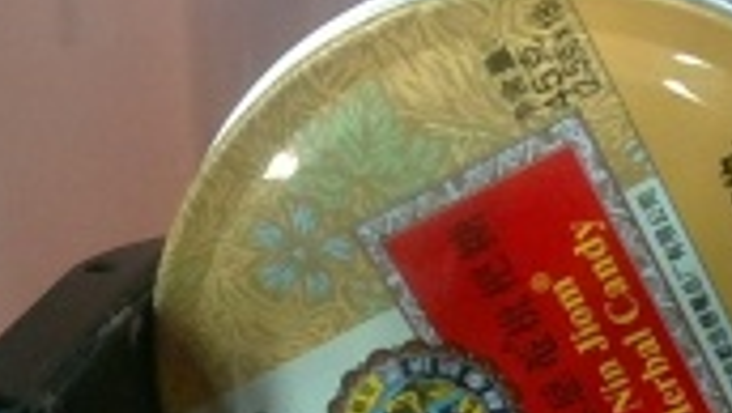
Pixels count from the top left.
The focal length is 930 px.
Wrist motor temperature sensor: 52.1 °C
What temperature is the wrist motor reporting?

52.1 °C

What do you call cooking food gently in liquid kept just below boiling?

Simmering

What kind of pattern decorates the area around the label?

Flowers and leaves

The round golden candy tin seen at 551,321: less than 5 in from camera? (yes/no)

yes

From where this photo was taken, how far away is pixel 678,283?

3.0 in

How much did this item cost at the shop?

I can't tell its price from the photo.

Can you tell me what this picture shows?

It shows a close-up of a round, gold-colored Nin Jiom herbal candy tin with a red label, in front of a pinkish surface with a dark object at the lower left.

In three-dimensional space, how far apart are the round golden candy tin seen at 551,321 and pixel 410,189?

0.6 in

